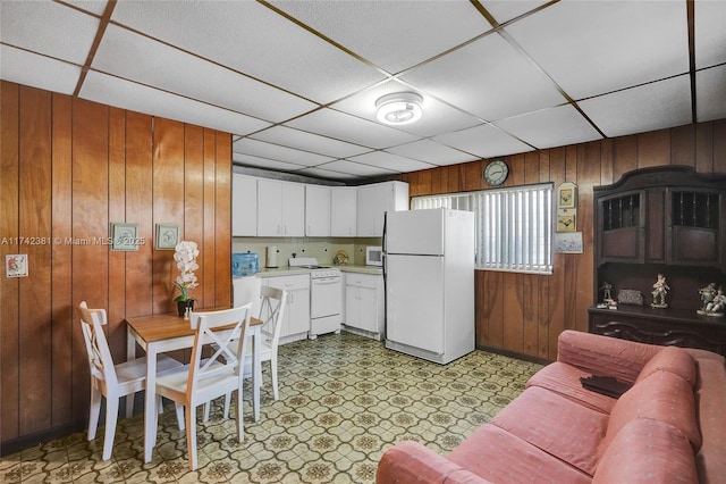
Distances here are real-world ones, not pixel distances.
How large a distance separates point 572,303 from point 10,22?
4.72 m

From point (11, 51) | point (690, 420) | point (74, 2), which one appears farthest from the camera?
point (11, 51)

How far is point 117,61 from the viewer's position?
1.99m

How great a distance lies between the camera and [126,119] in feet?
9.02

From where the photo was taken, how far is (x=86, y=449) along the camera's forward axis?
2.31 m

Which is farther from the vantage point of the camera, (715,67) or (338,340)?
(338,340)

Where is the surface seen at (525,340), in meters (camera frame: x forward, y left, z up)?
(4.05, -1.90, -1.15)

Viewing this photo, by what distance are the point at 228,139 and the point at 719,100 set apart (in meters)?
3.94

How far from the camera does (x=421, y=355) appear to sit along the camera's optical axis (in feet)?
13.4

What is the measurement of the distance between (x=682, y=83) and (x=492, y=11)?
1.60 metres

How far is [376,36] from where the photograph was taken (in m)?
1.74

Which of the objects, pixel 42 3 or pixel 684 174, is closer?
pixel 42 3

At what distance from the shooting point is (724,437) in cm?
116

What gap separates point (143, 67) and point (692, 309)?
4.58m

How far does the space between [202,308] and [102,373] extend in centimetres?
96

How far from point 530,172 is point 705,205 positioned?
1517 millimetres

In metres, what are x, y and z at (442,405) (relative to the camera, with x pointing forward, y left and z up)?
(2.95, -0.68, -1.39)

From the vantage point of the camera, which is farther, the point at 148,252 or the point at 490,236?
the point at 490,236

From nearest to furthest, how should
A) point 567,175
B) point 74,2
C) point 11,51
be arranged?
point 74,2, point 11,51, point 567,175

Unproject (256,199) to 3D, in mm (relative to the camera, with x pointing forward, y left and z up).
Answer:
(4684, 1436, 576)

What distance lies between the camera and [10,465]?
2.15 metres

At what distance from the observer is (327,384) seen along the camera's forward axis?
336 cm

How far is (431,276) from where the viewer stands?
3.94m
